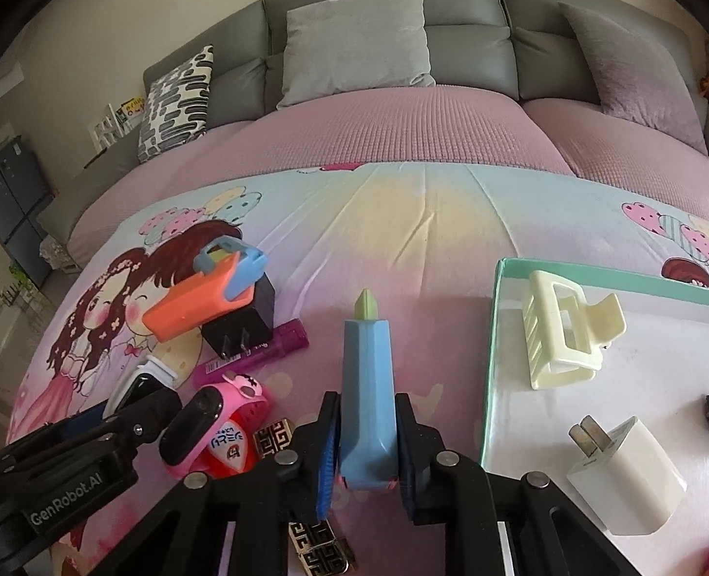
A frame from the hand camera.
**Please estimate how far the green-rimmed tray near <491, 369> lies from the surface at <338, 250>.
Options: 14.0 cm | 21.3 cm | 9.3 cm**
14.0 cm

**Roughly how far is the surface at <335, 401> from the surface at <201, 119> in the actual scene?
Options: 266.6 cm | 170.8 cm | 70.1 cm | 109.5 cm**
109.5 cm

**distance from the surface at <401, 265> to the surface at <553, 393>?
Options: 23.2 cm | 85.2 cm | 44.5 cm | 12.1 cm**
12.1 cm

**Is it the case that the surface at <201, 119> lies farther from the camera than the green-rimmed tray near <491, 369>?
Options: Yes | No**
Yes

